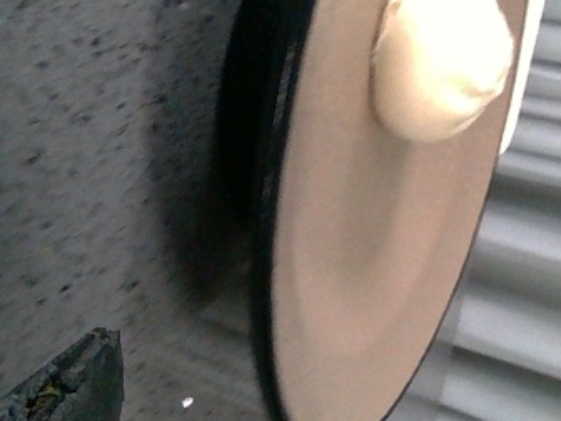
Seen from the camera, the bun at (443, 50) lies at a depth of 19.2 cm.
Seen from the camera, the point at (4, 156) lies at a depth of 12.3 cm.
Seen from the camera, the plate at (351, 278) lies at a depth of 23.6 cm.
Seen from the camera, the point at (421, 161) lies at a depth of 28.0 cm.
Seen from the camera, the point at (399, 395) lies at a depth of 24.8 cm.
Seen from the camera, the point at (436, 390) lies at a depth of 67.1 cm.
